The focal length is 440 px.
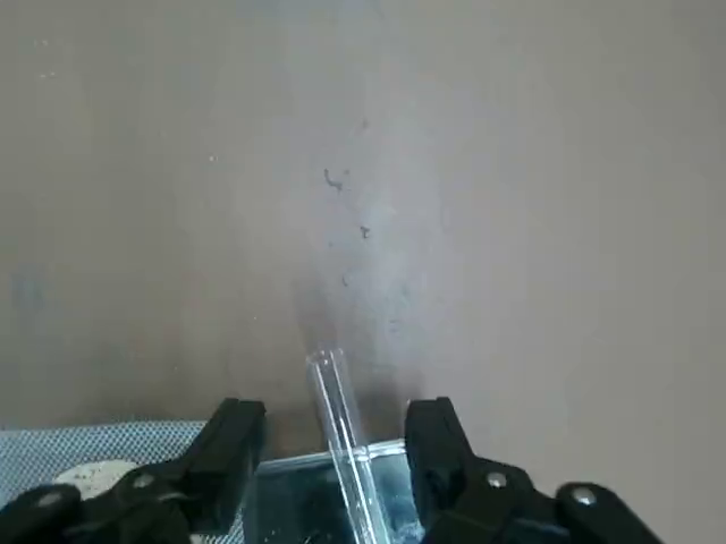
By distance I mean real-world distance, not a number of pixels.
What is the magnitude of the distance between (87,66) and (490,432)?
0.309m

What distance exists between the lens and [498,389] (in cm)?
24.5

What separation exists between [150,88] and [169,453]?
200 mm

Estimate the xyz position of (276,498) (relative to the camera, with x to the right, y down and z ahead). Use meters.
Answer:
(-0.048, 0.118, 0.233)

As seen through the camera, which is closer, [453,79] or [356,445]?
[356,445]

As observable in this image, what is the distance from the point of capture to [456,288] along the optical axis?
9.80 inches

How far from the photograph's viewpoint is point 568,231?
255 mm

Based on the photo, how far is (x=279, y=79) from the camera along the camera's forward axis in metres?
0.254

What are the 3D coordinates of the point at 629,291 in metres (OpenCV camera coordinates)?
(0.153, 0.009, 0.253)

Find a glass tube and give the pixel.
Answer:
[342, 435]

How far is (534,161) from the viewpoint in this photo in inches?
10.13

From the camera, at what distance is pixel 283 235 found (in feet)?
0.810

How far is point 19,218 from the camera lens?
24.1 centimetres

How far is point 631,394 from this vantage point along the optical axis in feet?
0.814

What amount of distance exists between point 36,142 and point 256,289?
15.0 cm

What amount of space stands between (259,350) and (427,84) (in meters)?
0.182
